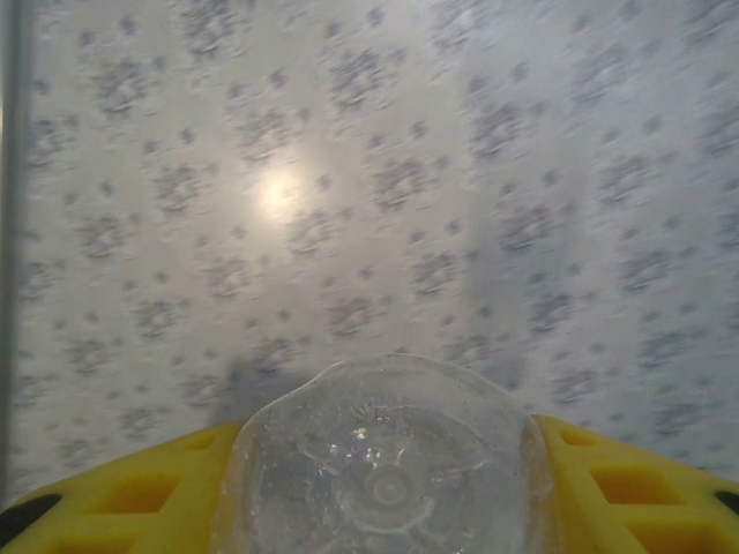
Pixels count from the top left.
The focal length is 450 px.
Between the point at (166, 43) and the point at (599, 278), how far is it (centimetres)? About 40.6 centimetres apart.
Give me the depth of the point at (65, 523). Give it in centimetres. Maybe 5.8 centimetres.
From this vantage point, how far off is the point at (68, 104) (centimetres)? It's roughly 35.7 centimetres from the lens.
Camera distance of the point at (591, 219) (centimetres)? Looks like 38.4 centimetres.
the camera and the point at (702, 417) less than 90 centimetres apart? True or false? True.
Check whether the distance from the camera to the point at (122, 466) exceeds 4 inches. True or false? False.
